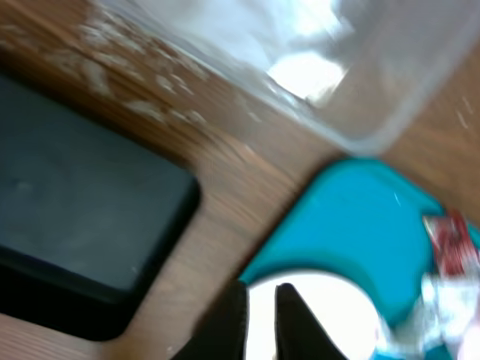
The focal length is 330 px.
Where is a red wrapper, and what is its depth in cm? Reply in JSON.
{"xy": [460, 260], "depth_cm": 33.3}
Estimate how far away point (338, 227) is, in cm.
32.5
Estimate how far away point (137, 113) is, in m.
0.26
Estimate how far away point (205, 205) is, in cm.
29.8
